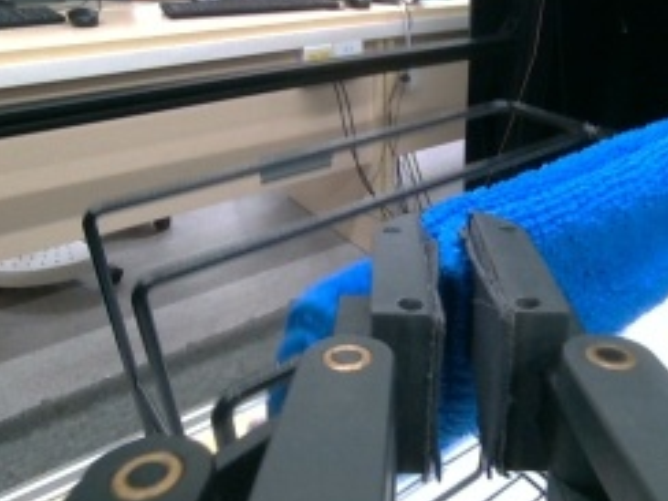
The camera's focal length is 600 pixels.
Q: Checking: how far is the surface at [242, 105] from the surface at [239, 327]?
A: 56.8cm
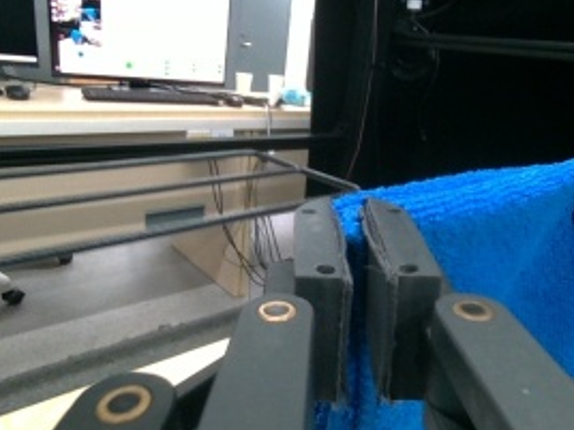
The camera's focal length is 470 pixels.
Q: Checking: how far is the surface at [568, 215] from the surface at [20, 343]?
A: 163.8cm
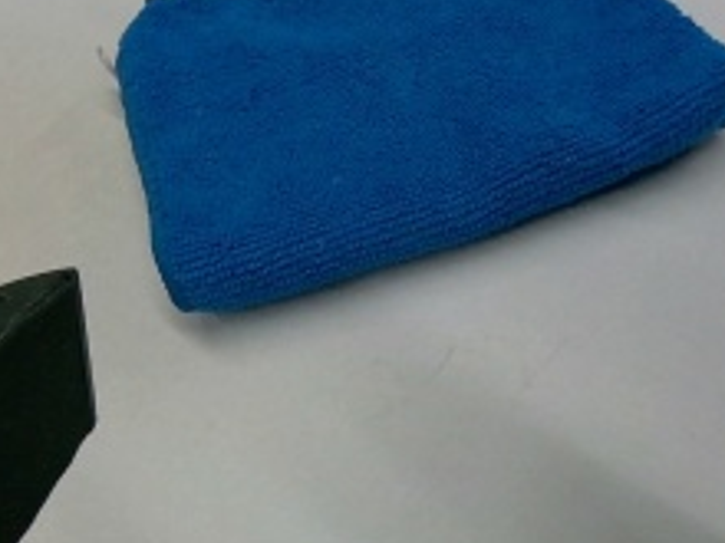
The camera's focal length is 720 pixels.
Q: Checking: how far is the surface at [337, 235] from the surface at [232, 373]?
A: 4.2cm
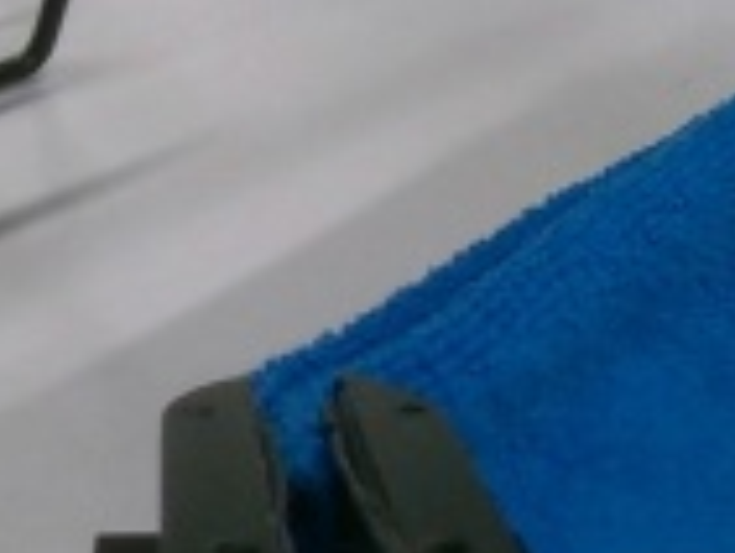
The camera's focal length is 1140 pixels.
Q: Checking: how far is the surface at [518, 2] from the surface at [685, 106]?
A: 4.4cm
